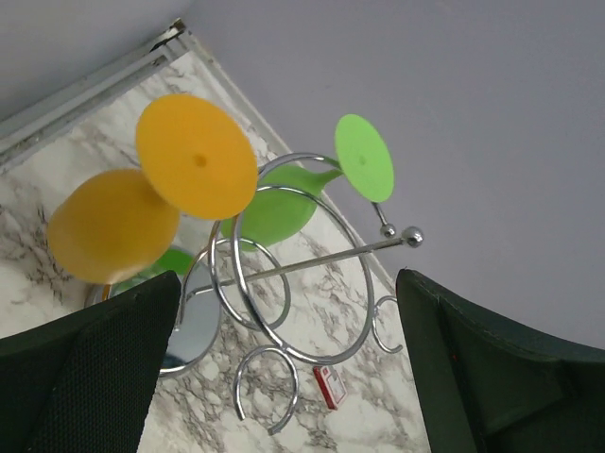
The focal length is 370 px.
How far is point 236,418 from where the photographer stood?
1.453 feet

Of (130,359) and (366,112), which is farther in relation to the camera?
(366,112)

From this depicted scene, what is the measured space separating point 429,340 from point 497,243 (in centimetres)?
61.2

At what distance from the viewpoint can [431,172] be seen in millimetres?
598

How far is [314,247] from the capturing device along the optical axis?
2.068 ft

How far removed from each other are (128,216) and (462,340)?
0.221 metres

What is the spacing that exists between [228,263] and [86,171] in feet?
0.646

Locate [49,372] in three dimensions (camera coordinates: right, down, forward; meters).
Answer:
(-0.050, 0.028, 0.072)

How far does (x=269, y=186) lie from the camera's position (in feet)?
1.021

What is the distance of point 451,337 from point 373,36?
19.21 inches

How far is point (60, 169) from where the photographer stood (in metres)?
0.372

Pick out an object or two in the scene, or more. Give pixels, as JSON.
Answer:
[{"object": "orange wine glass", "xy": [109, 236]}]

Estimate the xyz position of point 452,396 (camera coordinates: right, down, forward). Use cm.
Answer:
(3.8, 4.3, 9.6)

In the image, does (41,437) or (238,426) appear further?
(238,426)

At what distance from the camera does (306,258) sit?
0.608 m

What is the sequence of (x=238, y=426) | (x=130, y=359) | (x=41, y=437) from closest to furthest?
(x=41, y=437), (x=130, y=359), (x=238, y=426)

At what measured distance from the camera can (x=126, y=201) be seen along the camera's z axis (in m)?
0.241

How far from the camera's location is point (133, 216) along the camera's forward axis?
0.244 metres
